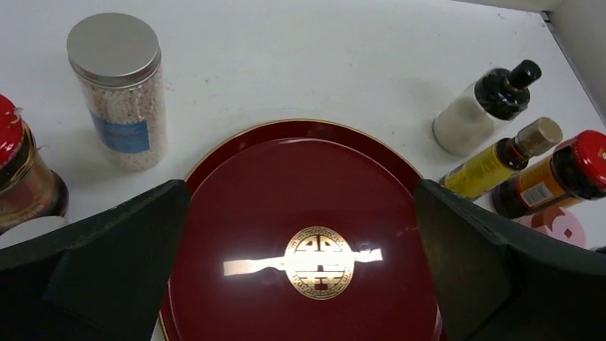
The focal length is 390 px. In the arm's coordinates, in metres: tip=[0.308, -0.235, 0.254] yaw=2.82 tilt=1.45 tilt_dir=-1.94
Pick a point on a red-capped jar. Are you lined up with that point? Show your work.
Red-capped jar: pixel (589, 167)
Where the gripper would land if it went straight down: (222, 301)
Gap right in the image ≈ 0.316 m
Gap up in the image ≈ 0.112 m
Image right, in the arm's axes = (cos(yaw), sin(yaw)) = (cos(2.82), sin(2.82)) = (-0.949, 0.316)
Image up, in the arm's axes = (-sin(yaw), cos(yaw)) = (-0.316, -0.949)
Move = gap right × image right + gap up × image up = 0.316 × (-0.949, 0.316) + 0.112 × (-0.316, -0.949) = (-0.335, -0.006) m
Target = tip + move = (0.308, -0.235) + (-0.335, -0.006) = (-0.027, -0.241) m
Distance to move = √((-0.335)² + (-0.006)²) = 0.335 m
Lined up (within 0.02 m)? 0.335 ≥ 0.02, so no
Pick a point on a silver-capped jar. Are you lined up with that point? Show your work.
Silver-capped jar: pixel (112, 47)
Where the gripper would land if it went straight down: (222, 301)
Gap right in the image ≈ -0.109 m
Gap up in the image ≈ 0.132 m
Image right, in the arm's axes = (cos(yaw), sin(yaw)) = (cos(2.82), sin(2.82)) = (-0.949, 0.316)
Image up, in the arm's axes = (-sin(yaw), cos(yaw)) = (-0.316, -0.949)
Move = gap right × image right + gap up × image up = -0.109 × (-0.949, 0.316) + 0.132 × (-0.316, -0.949) = (0.062, -0.160) m
Target = tip + move = (0.308, -0.235) + (0.062, -0.160) = (0.370, -0.395) m
Distance to move = √(0.062² + (-0.160)²) = 0.172 m
Lined up (within 0.02 m)? 0.172 ≥ 0.02, so no
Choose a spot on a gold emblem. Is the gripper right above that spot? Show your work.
Gold emblem: pixel (317, 257)
Where the gripper would land if it went straight down: (222, 301)
Gap right in the image ≈ 0.087 m
Gap up in the image ≈ 0.045 m
Image right, in the arm's axes = (cos(yaw), sin(yaw)) = (cos(2.82), sin(2.82)) = (-0.949, 0.316)
Image up, in the arm's axes = (-sin(yaw), cos(yaw)) = (-0.316, -0.949)
Move = gap right × image right + gap up × image up = 0.087 × (-0.949, 0.316) + 0.045 × (-0.316, -0.949) = (-0.097, -0.015) m
Target = tip + move = (0.308, -0.235) + (-0.097, -0.015) = (0.211, -0.250) m
Distance to move = √((-0.097)² + (-0.015)²) = 0.098 m
Lined up (within 0.02 m)? 0.098 ≥ 0.02, so no
